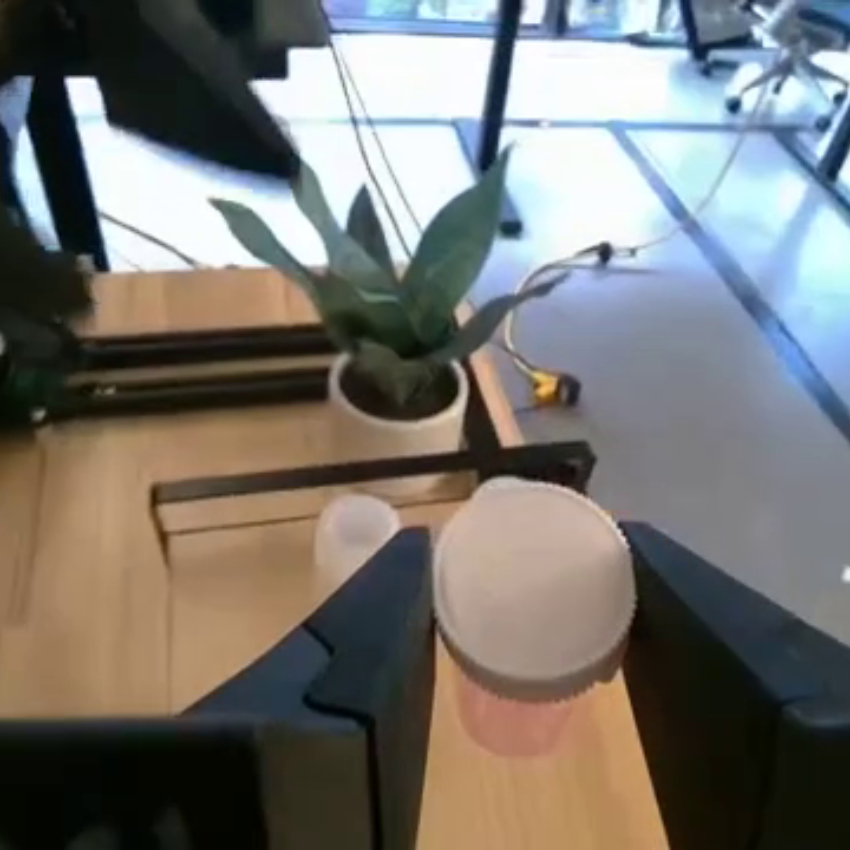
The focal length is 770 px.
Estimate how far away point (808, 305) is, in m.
2.420
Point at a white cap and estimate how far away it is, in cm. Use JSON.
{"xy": [532, 577], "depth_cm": 9.2}
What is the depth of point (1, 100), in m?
0.155
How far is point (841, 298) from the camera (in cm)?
247.7
